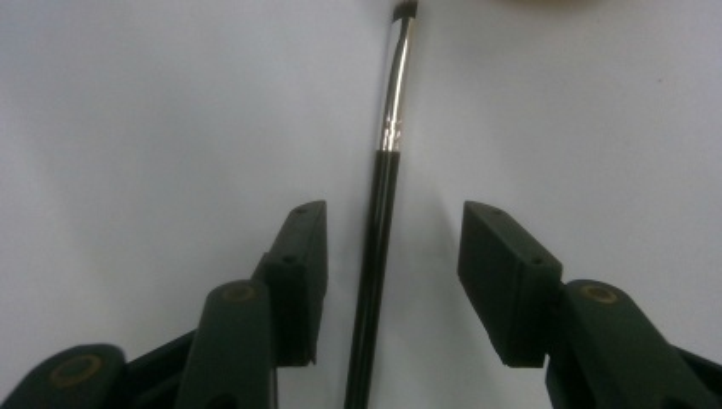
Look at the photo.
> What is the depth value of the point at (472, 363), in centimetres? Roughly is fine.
about 12 centimeters
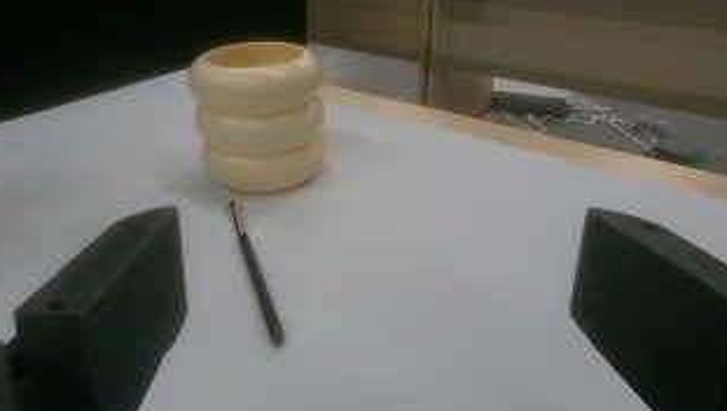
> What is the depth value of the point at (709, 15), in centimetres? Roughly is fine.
about 138 centimeters
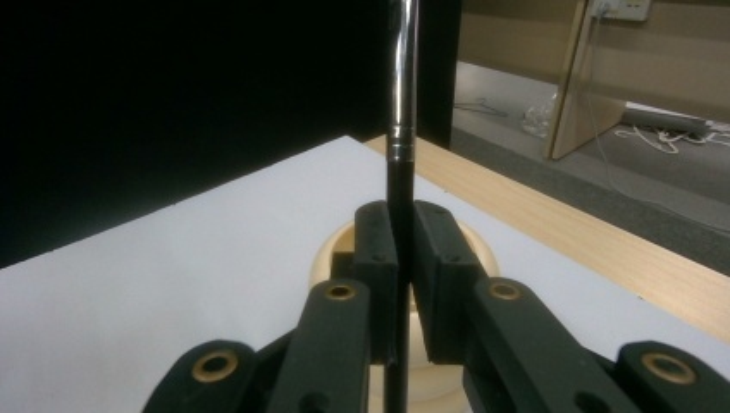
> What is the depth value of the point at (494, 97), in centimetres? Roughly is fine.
about 238 centimeters
